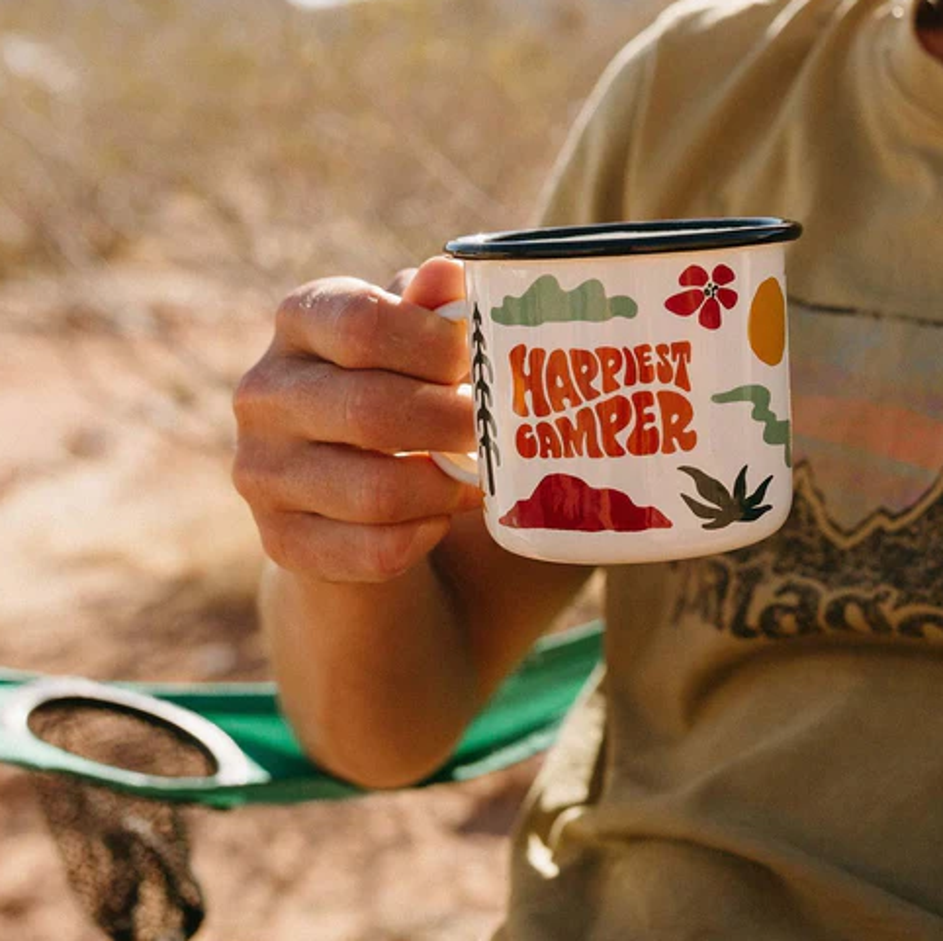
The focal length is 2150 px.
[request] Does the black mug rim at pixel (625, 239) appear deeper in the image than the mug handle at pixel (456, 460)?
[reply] Nope
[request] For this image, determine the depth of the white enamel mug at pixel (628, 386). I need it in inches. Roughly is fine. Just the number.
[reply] 20
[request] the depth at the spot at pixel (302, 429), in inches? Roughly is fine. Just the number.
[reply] 23
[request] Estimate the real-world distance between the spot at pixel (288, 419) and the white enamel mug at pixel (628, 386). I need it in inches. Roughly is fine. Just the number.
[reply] 5
